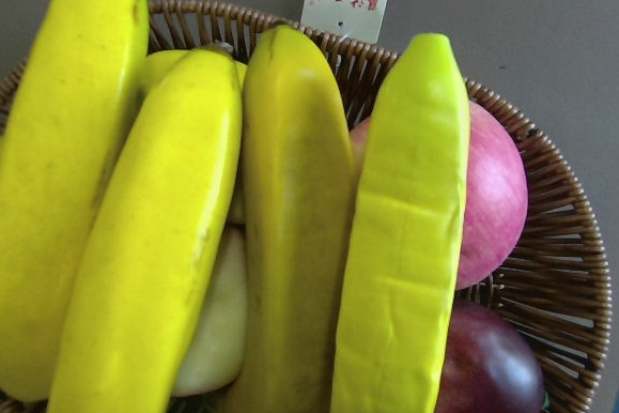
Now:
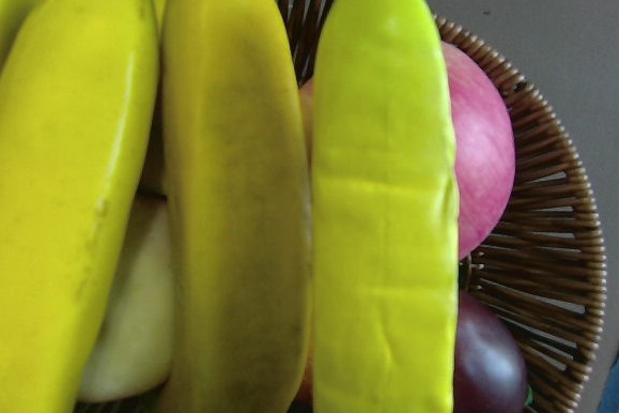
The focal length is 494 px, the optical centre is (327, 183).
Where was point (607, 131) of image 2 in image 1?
[611, 167]
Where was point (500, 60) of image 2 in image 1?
[514, 111]
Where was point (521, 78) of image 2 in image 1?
[532, 126]
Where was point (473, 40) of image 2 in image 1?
[490, 95]
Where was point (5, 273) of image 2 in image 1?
[138, 283]
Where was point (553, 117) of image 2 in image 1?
[560, 158]
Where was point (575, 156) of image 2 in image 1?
[581, 191]
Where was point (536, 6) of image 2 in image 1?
[545, 61]
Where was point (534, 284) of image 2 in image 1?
[548, 302]
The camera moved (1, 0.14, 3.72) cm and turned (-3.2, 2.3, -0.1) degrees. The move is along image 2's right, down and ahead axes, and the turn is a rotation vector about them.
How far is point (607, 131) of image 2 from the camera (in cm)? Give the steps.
In image 1: (611, 167)
Lens distortion: small
Without the rotation = (611, 167) rotated by (3.2, -2.3, 0.1) degrees = (586, 140)
Parallax in x = 586 − 607 = -21 px
Pixels from centre = 586 − 327 = 259 px
Depth = (focal length × move right − pixels from centre × move ahead) / parallax = (494 × 1 − 259 × 3.72) / (-21) = (494 − 963.48) / (-21) = -469.48 / (-21) = 22.4 cm
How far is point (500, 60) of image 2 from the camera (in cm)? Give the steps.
In image 1: (514, 111)
Lens distortion: small
Without the rotation = (514, 111) rotated by (3.2, -2.3, 0.1) degrees = (493, 84)
Parallax in y = 84 − 60 = 24 px
Pixels from centre = 84 − 183 = -99 px
Depth = (focal length × move down − pixels from centre × move ahead) / parallax = (494 × 0.14 − (-99) × 3.72) / 24 = (69.16 − (-368.28)) / 24 = 437.44 / 24 = 18.2 cm
